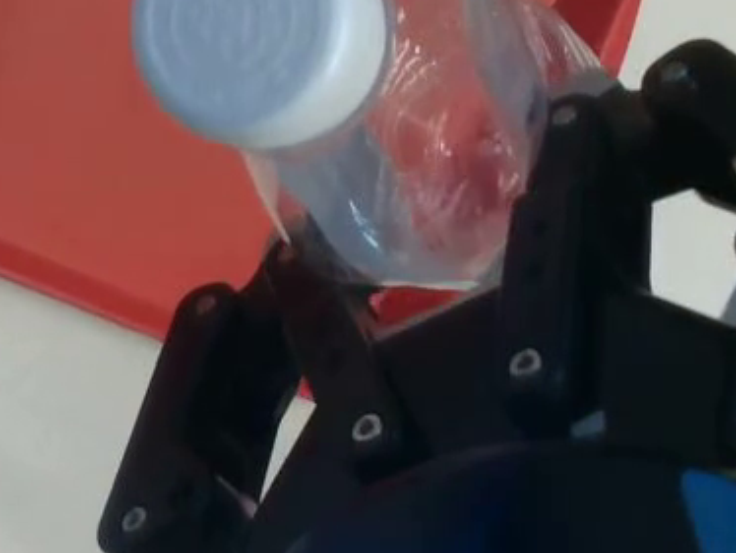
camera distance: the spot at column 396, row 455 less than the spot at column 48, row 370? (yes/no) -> Yes.
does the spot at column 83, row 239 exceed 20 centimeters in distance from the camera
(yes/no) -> Yes.
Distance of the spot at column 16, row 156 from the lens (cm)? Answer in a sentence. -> The depth of the spot at column 16, row 156 is 39.1 centimeters.
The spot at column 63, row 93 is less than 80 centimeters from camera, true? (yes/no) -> Yes.
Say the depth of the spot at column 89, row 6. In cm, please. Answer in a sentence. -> The spot at column 89, row 6 is at a depth of 38.8 centimeters.
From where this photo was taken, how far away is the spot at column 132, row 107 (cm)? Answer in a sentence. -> The distance between the lens and the spot at column 132, row 107 is 41.1 centimeters.
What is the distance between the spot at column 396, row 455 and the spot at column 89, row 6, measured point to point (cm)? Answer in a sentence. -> The spot at column 89, row 6 lies at a distance from the spot at column 396, row 455 of about 28.1 centimeters.
